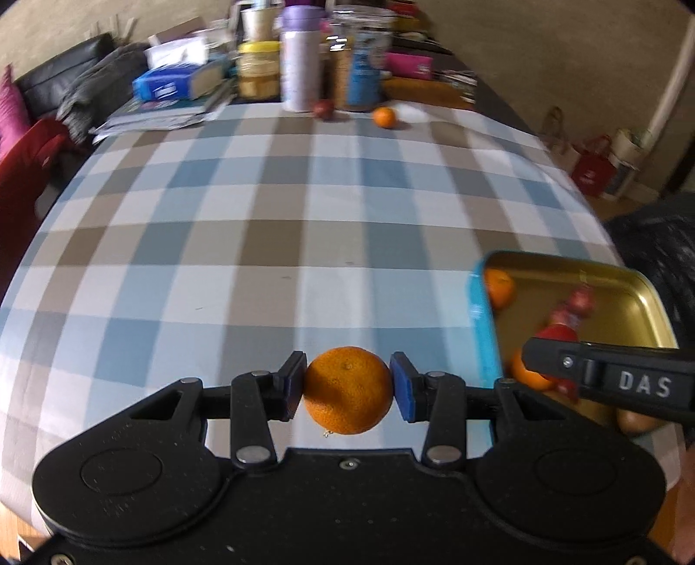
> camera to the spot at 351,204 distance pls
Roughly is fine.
Roughly 37 centimetres from the viewpoint.
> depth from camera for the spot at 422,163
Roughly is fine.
Around 44 centimetres.
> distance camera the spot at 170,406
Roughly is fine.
Maybe 8 centimetres.
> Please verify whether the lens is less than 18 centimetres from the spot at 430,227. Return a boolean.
False
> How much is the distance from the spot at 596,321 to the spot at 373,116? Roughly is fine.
About 47 centimetres, straight-line.
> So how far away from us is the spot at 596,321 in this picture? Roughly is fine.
Roughly 30 centimetres.
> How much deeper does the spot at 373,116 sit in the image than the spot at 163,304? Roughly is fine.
Roughly 24 centimetres.
